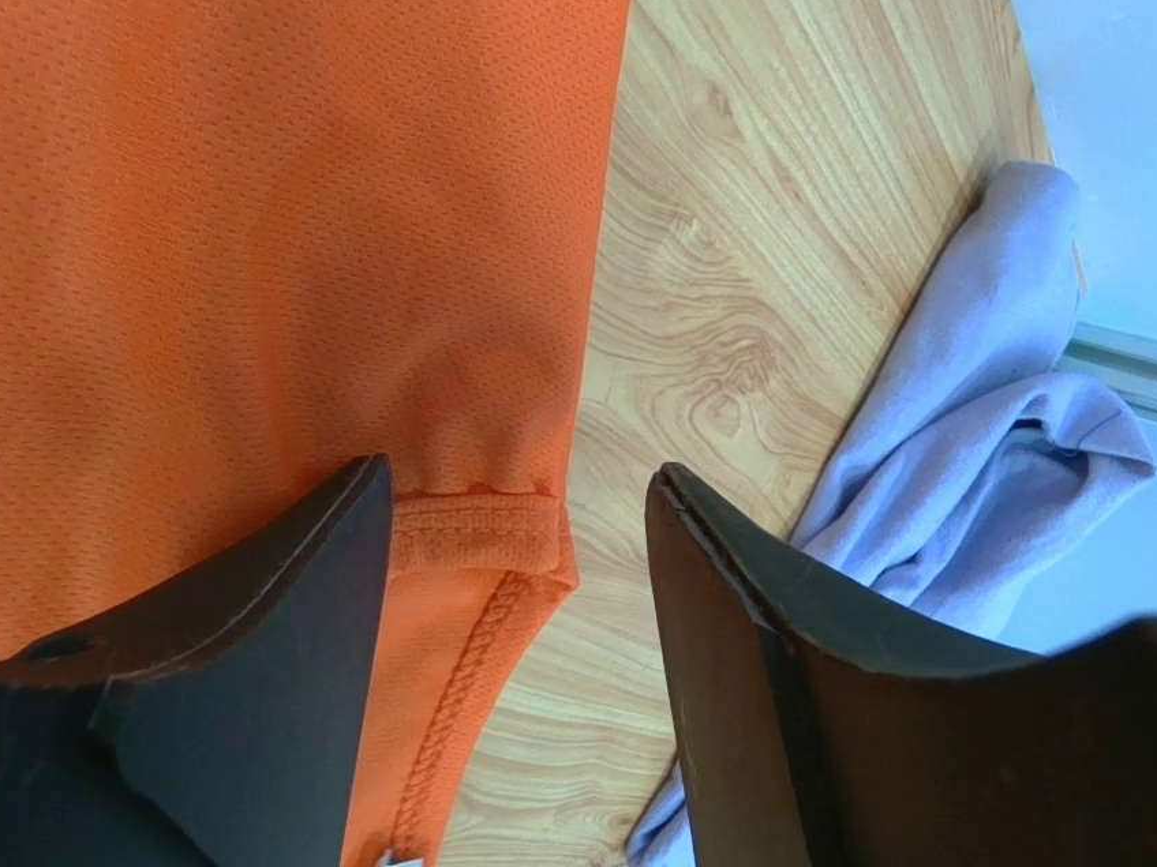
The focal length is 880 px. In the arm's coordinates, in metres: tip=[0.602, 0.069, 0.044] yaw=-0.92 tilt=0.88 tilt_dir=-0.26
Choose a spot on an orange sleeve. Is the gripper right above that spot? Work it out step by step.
Orange sleeve: at (133, 156)
Going straight down, the gripper lands at: (466, 449)
Offset right in the picture ~ -0.048 m
Offset up in the picture ~ 0.057 m
Picture right, in the arm's axes = (cos(yaw), sin(yaw)) = (cos(-0.92), sin(-0.92)) = (0.606, -0.796)
Picture up, in the arm's axes = (-sin(yaw), cos(yaw)) = (0.796, 0.606)
Move = offset right * picture right + offset up * picture up = -0.048 * (0.606, -0.796) + 0.057 * (0.796, 0.606) = (0.016, 0.073) m
New position = tip + move = (0.602, 0.069) + (0.016, 0.073) = (0.618, 0.142) m
Distance to move = sqrt(0.016**2 + 0.073**2) = 0.075 m
Lined up (within 0.02 m)? 0.075 >= 0.02, so no
